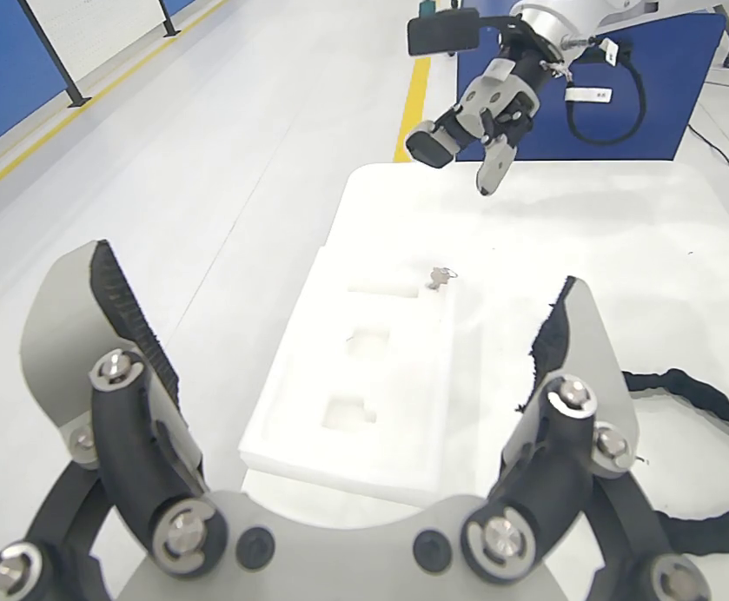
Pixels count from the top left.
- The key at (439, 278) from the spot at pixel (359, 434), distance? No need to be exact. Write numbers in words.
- Twenty-two centimetres
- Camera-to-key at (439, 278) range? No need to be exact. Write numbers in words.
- Fifty-four centimetres
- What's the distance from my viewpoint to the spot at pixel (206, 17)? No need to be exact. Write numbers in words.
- Three hundred eighty-two centimetres
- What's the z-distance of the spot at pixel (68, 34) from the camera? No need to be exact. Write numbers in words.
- Two hundred sixty-four centimetres
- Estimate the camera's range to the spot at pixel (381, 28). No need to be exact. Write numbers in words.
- Two hundred eighty-nine centimetres
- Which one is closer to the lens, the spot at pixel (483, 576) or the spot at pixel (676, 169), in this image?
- The spot at pixel (483, 576)
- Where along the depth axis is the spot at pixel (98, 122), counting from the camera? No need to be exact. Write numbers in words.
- Two hundred fifty-seven centimetres
